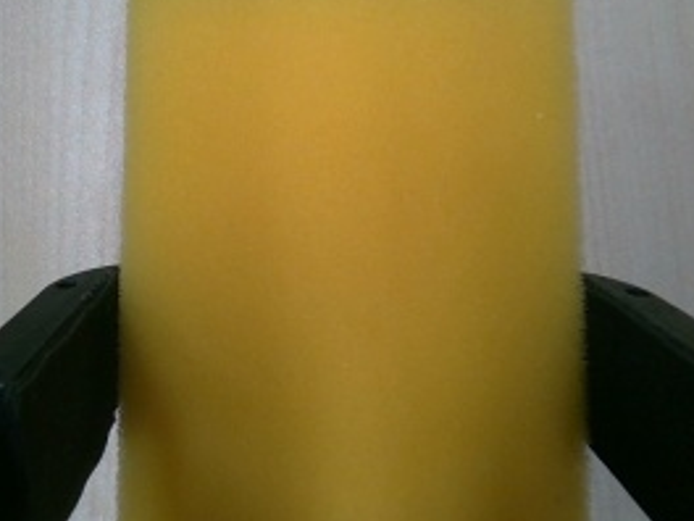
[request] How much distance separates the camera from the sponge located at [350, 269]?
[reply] ~0.070m
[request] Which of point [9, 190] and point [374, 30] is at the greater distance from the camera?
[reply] point [9, 190]
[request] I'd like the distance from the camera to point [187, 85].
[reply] ~0.071m
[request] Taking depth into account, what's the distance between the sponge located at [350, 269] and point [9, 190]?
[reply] ~0.088m
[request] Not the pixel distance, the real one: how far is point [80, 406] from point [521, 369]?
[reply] ~0.056m
